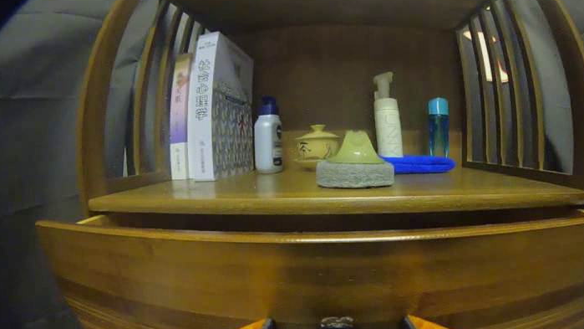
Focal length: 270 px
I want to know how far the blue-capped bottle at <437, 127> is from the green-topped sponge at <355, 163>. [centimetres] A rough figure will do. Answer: Approximately 27 centimetres.
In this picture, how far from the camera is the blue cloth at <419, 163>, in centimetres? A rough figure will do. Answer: That's 36 centimetres.
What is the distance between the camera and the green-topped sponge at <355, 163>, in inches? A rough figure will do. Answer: Somewhere near 9 inches.
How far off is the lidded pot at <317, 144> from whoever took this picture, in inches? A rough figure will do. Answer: I'd say 16 inches.
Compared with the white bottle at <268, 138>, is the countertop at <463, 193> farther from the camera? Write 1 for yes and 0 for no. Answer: 0
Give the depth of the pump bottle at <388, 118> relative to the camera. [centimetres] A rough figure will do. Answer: Somewhere near 43 centimetres.
